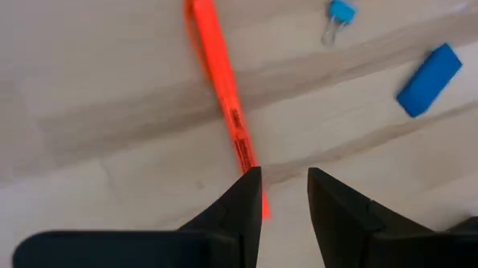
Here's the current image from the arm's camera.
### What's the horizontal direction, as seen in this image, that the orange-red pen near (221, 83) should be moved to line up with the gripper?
Right.

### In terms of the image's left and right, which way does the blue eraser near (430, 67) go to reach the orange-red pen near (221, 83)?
Left.

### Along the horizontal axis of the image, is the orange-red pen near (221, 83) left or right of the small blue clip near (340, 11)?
Left.

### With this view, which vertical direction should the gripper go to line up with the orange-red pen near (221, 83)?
Up.

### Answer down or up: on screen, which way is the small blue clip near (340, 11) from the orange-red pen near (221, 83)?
Up.

